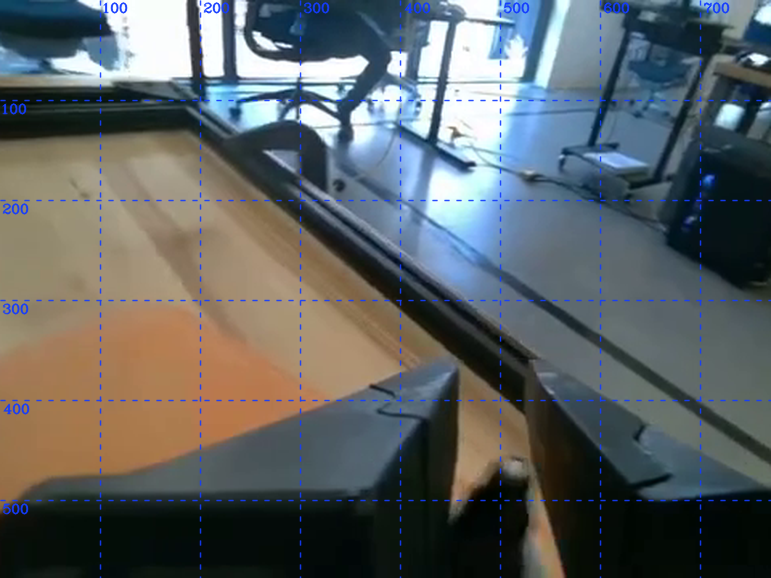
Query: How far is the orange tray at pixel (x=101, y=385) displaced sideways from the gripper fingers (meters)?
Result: Roughly 0.145 metres to the left for the orange tray at pixel (x=101, y=385).
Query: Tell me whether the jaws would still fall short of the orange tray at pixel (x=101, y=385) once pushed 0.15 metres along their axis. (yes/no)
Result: No
